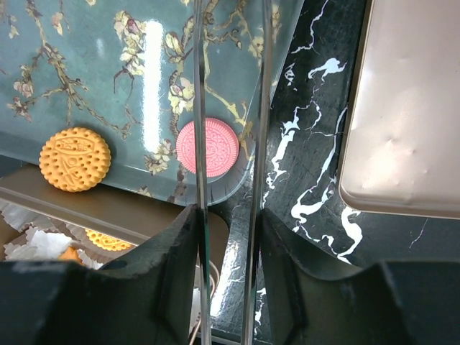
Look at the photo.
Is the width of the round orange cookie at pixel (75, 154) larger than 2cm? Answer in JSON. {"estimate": true}
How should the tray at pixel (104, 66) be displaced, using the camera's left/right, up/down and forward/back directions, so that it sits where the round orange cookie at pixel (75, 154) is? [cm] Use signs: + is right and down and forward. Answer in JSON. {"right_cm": -2.6, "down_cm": 5.9, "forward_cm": 1.2}
